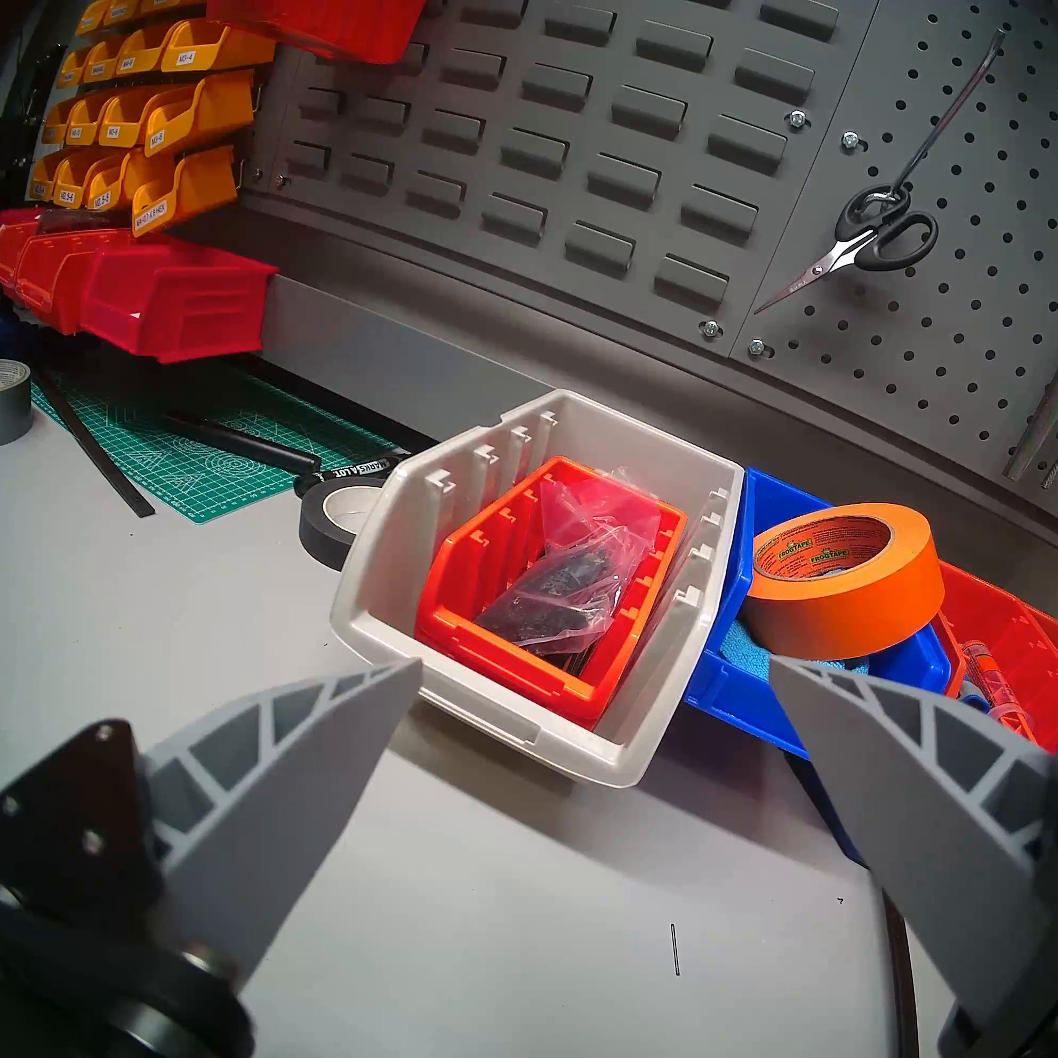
width across the beige bin seen at column 512, row 710 (centimetres): 15
depth order the louvred panel seen at column 588, row 149 vs the orange-red bin seen at column 512, row 665 - farther: louvred panel
the table seen at column 440, row 886 z-depth (centimetres): 21
the blue bin seen at column 736, row 688 z distance from camera (centimetres): 23
